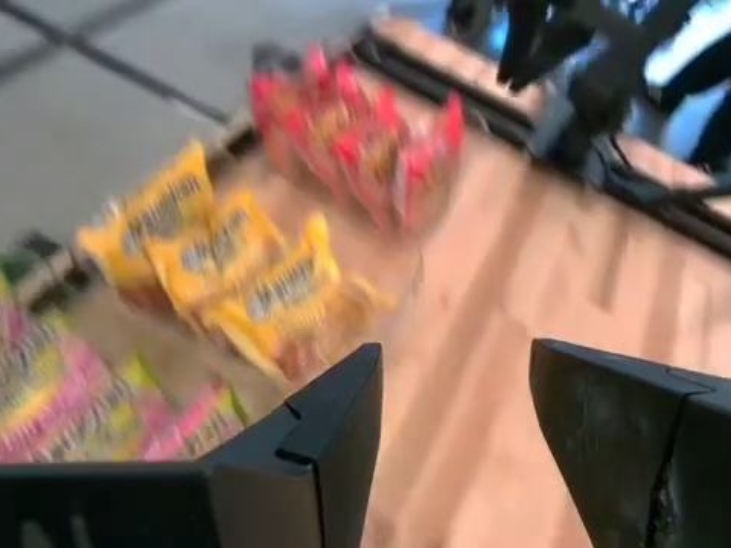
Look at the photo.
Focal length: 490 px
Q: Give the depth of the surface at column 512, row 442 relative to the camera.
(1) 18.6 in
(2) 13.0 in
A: (1)
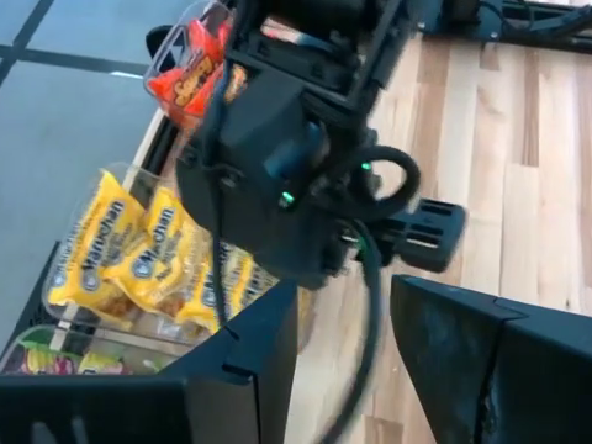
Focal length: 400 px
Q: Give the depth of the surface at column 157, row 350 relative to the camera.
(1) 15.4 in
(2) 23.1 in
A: (1)
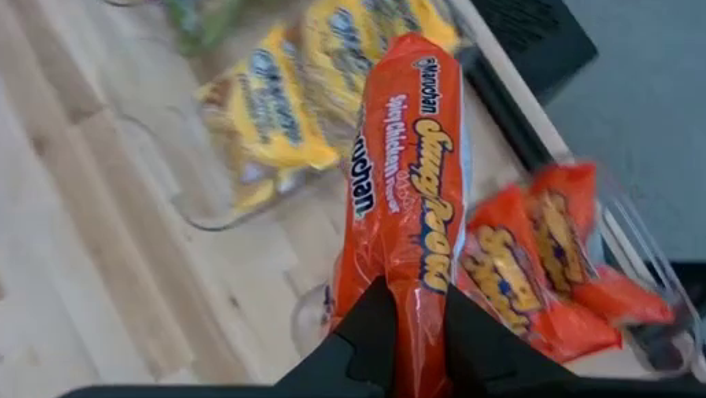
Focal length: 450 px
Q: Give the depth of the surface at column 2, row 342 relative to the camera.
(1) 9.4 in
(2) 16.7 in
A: (2)
